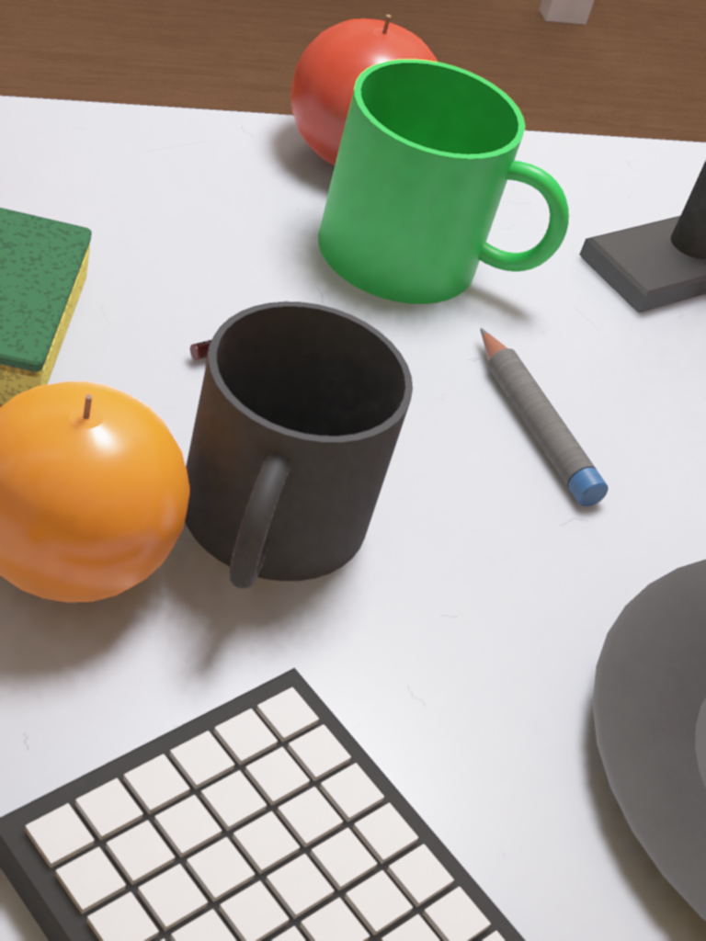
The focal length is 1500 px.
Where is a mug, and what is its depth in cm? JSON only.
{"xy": [308, 474], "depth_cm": 56.4}
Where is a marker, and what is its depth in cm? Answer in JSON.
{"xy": [544, 423], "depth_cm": 69.2}
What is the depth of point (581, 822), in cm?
55.6
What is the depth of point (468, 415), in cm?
70.5
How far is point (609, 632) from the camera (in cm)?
60.4
